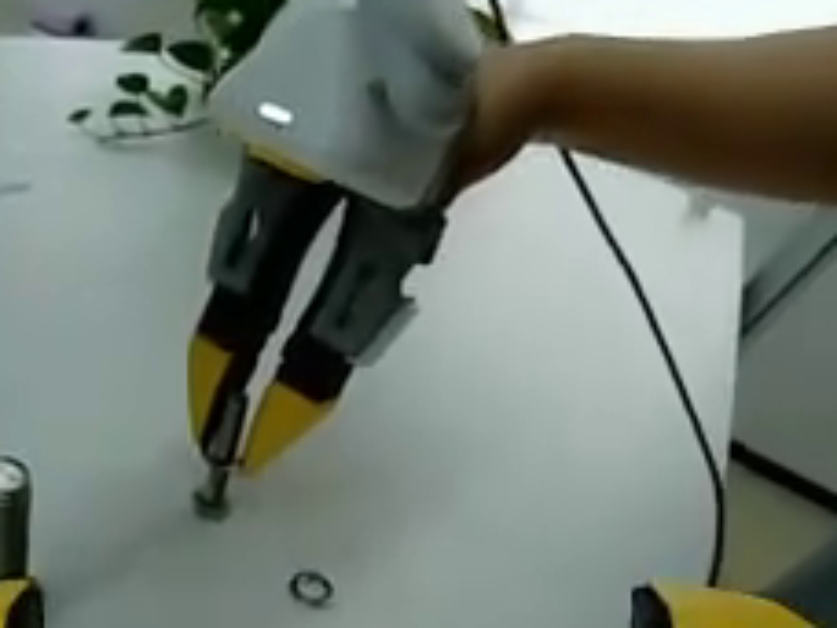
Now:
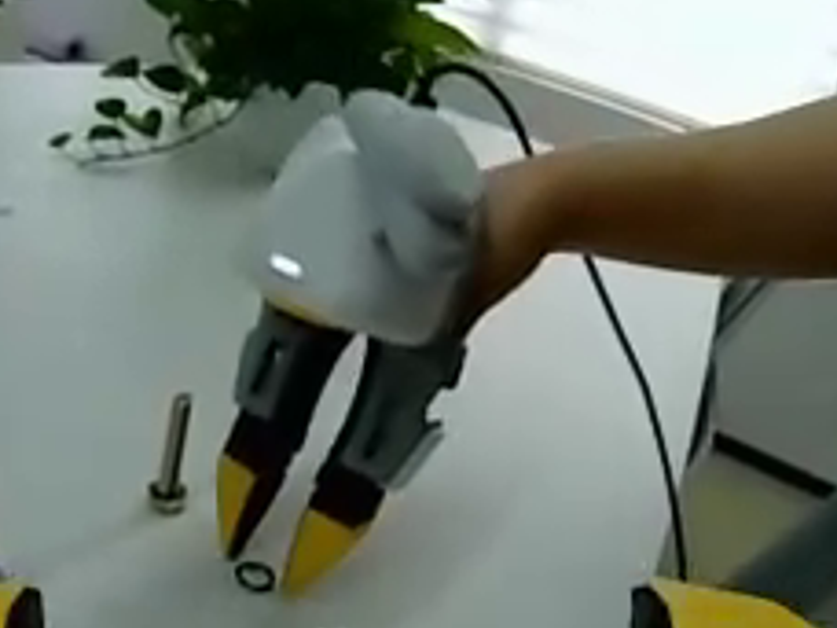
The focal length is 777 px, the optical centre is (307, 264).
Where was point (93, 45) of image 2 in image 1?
[102, 23]
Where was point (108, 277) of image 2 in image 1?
[132, 259]
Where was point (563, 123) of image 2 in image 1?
hidden
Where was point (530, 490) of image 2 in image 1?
[573, 494]
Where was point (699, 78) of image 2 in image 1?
hidden
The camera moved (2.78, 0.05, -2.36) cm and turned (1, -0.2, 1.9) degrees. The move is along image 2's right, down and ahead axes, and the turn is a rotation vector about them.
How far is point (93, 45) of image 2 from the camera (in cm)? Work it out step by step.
Match in image 1: (102, 23)
Lens distortion: too large to triangulate
Depth ~ 357.4 cm
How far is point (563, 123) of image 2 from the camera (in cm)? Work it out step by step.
Match in image 1: hidden, so can't triangulate
Depth ~ 235.0 cm
